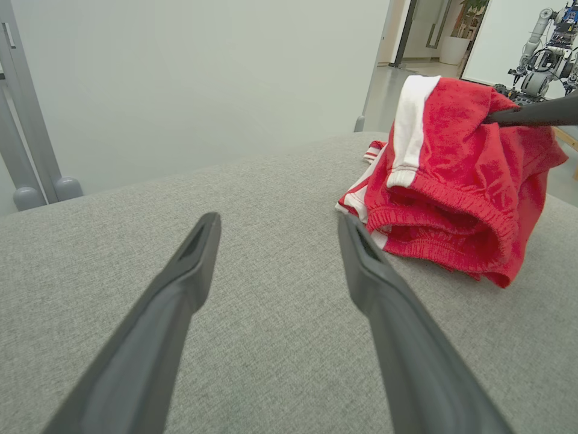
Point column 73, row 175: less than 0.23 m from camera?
No.
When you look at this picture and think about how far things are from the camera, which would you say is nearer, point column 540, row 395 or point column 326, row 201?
Point column 540, row 395.
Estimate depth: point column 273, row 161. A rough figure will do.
0.41 m.
